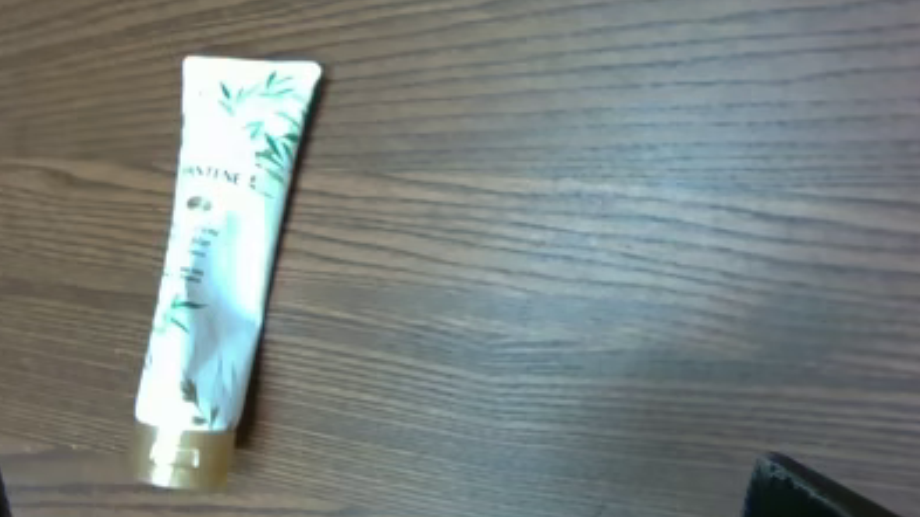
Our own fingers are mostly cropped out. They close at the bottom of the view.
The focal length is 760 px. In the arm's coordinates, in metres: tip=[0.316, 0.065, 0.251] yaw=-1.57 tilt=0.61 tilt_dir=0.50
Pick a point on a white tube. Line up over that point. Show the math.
White tube: pixel (249, 94)
Going straight down, the gripper lands at: (556, 346)
Gap right in the image ≈ -0.147 m
Gap up in the image ≈ 0.122 m
Image right, in the arm's axes = (cos(yaw), sin(yaw)) = (cos(-1.57), sin(-1.57)) = (0.001, -1.000)
Image up, in the arm's axes = (-sin(yaw), cos(yaw)) = (1.000, 0.001)
Move = gap right * image right + gap up * image up = -0.147 * (0.001, -1.000) + 0.122 * (1.000, 0.001) = (0.122, 0.147) m
New position = tip + move = (0.316, 0.065) + (0.122, 0.147) = (0.438, 0.212) m
Distance to move = sqrt(0.122^2 + 0.147^2) = 0.191 m
Lined up before the move (within 0.02 m)? 0.191 >= 0.02, so no
